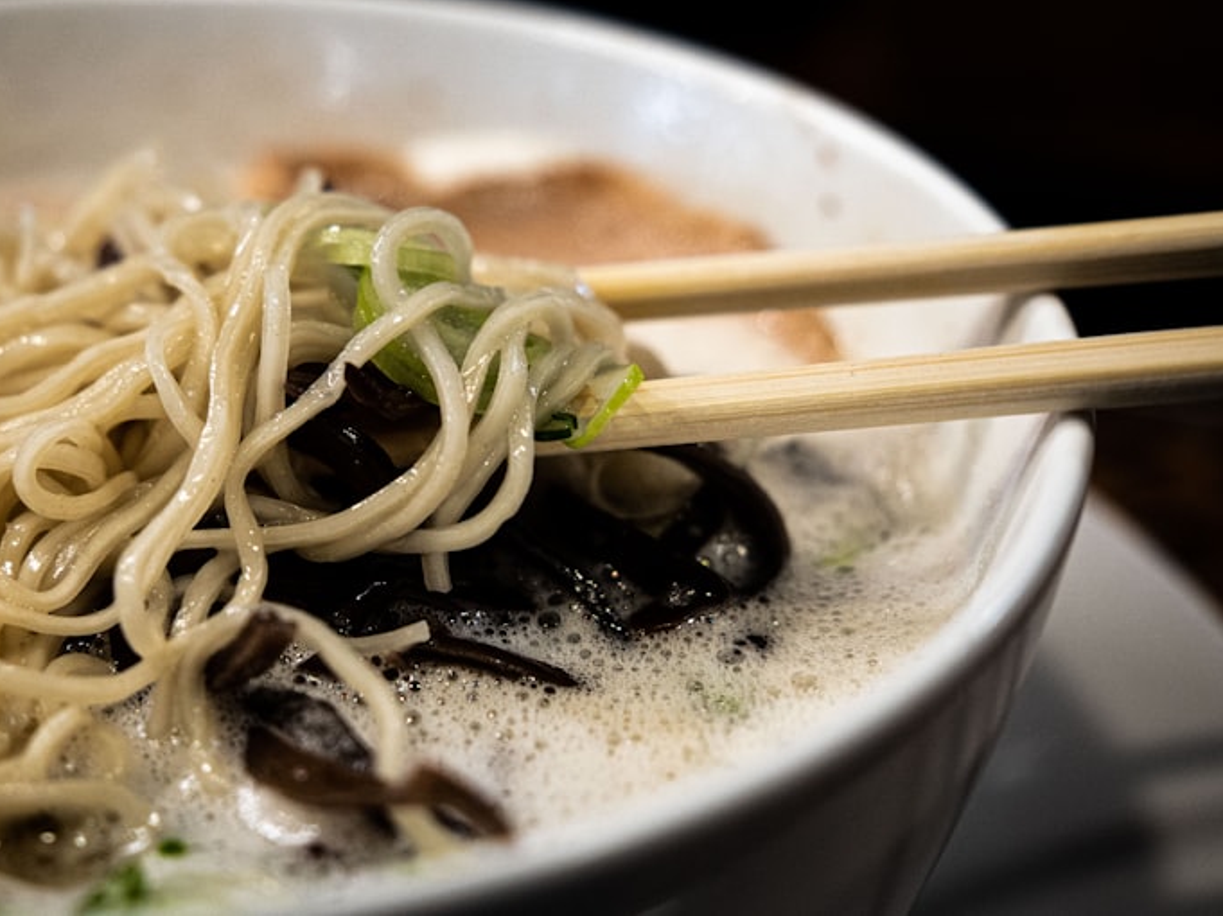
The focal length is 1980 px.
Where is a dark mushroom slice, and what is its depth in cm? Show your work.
Pixel: (347, 766)
Opposite edges: (250, 728), (509, 830)
Size in the image = √((509 − 250)² + (830 − 728)²) = 278 px
Physical size ≈ 2.7 cm
Depth = focal length × physical size / size in the image = 1980 × 2.7 / 278 = 19.2 cm
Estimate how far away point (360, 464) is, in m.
0.211
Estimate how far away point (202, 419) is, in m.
0.213
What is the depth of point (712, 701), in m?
0.200
